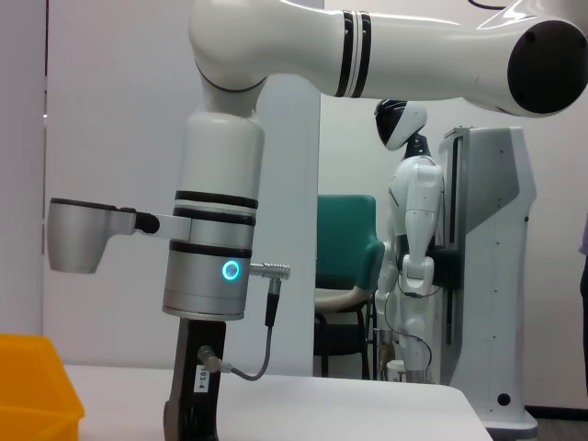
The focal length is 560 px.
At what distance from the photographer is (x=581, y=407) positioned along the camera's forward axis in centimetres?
262.8

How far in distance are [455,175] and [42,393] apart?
172.2 cm

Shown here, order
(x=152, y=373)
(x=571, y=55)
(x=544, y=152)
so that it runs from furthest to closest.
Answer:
1. (x=544, y=152)
2. (x=152, y=373)
3. (x=571, y=55)

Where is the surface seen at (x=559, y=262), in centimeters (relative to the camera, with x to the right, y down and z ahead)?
(124.8, 18.2, 260.0)

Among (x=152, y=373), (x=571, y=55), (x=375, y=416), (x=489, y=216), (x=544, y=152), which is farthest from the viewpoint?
(x=544, y=152)

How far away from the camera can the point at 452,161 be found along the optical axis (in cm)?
196.5

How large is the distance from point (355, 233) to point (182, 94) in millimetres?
1013

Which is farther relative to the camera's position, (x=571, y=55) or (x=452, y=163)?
(x=452, y=163)

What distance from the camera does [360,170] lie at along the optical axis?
101.81 inches

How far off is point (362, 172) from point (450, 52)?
2154 mm

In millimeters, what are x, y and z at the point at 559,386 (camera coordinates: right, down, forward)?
(1266, 764, 2638)

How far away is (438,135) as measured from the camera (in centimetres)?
257.0

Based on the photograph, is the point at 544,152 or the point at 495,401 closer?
the point at 495,401

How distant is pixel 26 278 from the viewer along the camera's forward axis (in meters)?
0.78

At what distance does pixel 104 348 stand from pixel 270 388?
26.2cm

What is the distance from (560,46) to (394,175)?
5.085ft

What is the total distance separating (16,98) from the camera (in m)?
0.74

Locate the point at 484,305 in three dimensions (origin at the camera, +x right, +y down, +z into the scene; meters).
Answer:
(0.676, 0.284, 1.934)

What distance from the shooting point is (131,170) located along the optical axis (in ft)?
2.64

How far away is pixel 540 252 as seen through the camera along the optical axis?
2.61m

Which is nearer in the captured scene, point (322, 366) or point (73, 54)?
point (73, 54)

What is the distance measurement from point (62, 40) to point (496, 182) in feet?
4.94

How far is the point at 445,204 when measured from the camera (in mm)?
1972
